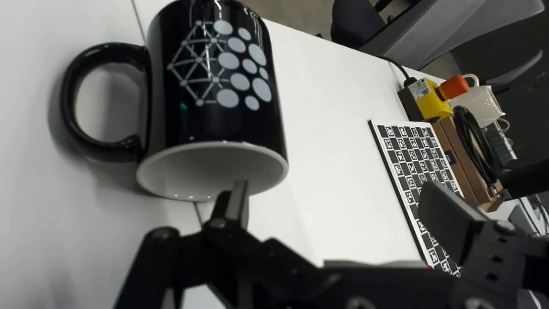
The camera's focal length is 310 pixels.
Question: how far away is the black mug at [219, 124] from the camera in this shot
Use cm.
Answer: 14.2 cm.

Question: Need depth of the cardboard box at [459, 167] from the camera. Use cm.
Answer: 64.5 cm.

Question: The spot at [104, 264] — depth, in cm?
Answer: 16.1 cm.

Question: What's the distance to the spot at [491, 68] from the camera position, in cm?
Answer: 304.9 cm.

